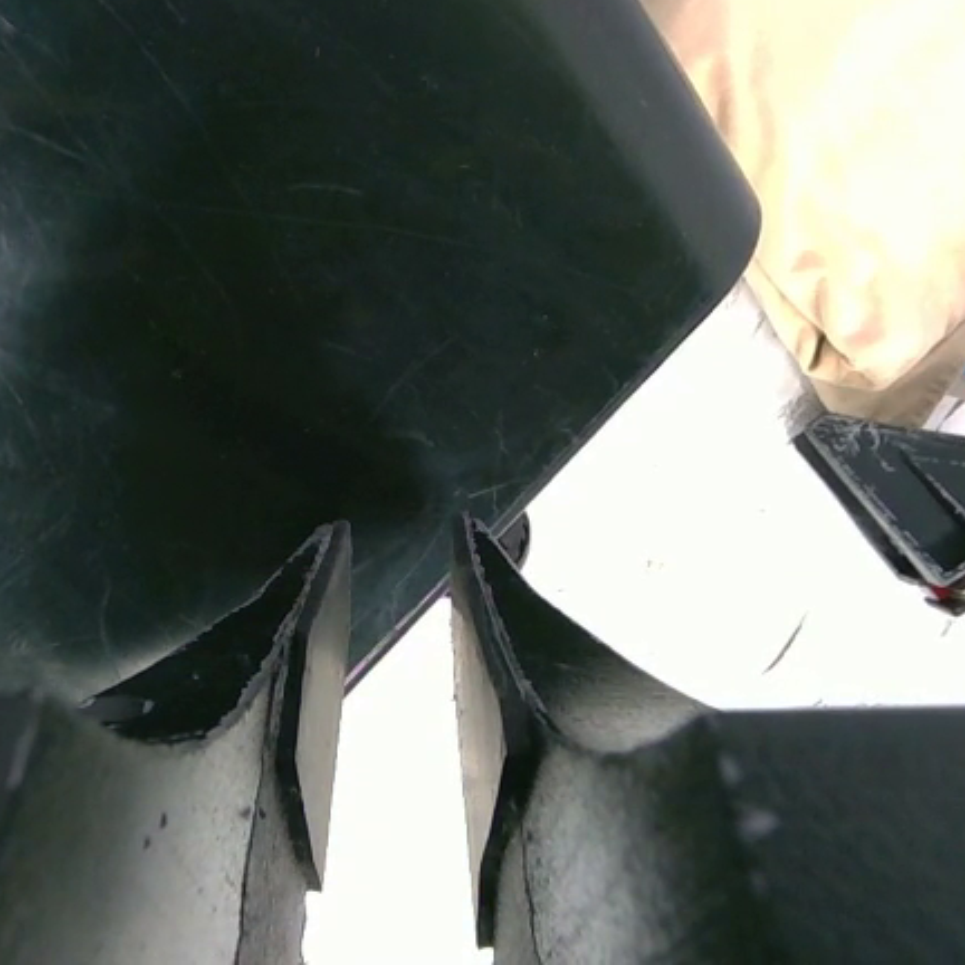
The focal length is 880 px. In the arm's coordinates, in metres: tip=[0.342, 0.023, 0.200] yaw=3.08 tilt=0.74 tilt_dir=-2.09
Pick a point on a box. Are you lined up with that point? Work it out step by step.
Box: pixel (123, 228)
Going straight down, the gripper lands at: (383, 532)
Gap right in the image ~ -0.040 m
Gap up in the image ~ 0.052 m
Image right, in the arm's axes = (cos(yaw), sin(yaw)) = (cos(3.08), sin(3.08)) = (-0.998, 0.062)
Image up, in the arm's axes = (-sin(yaw), cos(yaw)) = (-0.062, -0.998)
Move = gap right * image right + gap up * image up = -0.040 * (-0.998, 0.062) + 0.052 * (-0.062, -0.998) = (0.037, -0.054) m
Goal = tip + move = (0.342, 0.023) + (0.037, -0.054) = (0.379, -0.031) m
Distance to move = sqrt(0.037**2 + (-0.054)**2) = 0.065 m
Lined up (within 0.02 m)? 0.065 >= 0.02, so no
